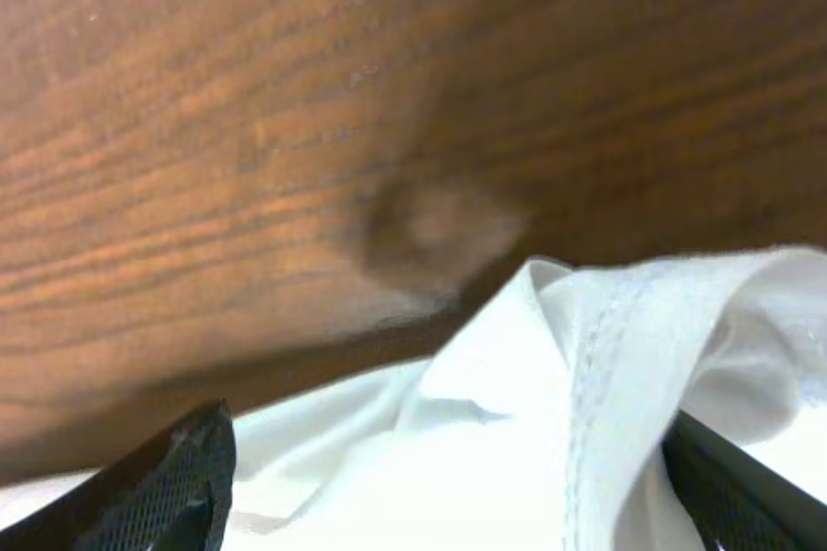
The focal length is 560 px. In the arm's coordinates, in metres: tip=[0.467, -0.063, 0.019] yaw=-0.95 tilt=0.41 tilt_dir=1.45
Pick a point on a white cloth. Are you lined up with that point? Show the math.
White cloth: at (477, 447)
Going straight down, the gripper lands at: (463, 387)
Gap right in the image: about 0.002 m
Gap up in the image: about -0.014 m
Image right, in the arm's axes = (cos(yaw), sin(yaw)) = (cos(-0.95), sin(-0.95)) = (0.582, -0.813)
Image up, in the arm's axes = (-sin(yaw), cos(yaw)) = (0.813, 0.582)
Move = gap right * image right + gap up * image up = 0.002 * (0.582, -0.813) + (-0.014) * (0.813, 0.582) = (-0.010, -0.010) m
Goal = tip + move = (0.467, -0.063) + (-0.010, -0.010) = (0.457, -0.073) m
Length of the move = sqrt((-0.010)^2 + (-0.010)^2) = 0.014 m
Lined up (within 0.02 m)? 0.014 < 0.02, so yes
